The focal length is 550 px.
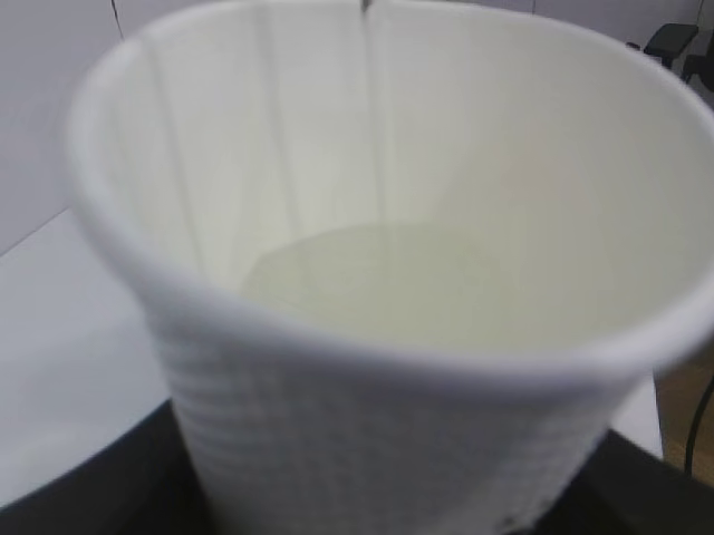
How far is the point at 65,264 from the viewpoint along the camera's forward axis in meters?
0.55

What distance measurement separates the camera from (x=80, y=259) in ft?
1.81

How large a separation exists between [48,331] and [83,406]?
0.10m

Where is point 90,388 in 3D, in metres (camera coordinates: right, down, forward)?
(-0.198, 0.103, 0.411)

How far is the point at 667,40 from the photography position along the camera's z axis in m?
0.98

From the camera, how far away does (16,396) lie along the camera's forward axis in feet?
1.34

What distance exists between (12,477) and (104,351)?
112mm

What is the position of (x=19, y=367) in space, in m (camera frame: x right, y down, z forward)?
(-0.264, 0.092, 0.434)

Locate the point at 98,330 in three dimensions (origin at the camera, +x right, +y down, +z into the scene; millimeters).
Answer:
(-217, 68, 464)

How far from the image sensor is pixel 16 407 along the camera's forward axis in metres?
0.40

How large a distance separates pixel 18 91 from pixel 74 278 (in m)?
0.19

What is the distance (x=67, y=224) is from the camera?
605 mm

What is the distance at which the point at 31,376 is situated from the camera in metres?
0.42

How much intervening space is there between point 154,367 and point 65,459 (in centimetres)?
8.7

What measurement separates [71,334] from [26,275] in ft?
0.39

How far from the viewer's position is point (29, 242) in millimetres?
579

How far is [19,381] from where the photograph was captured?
0.42 metres

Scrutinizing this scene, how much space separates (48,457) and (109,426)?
0.130 feet
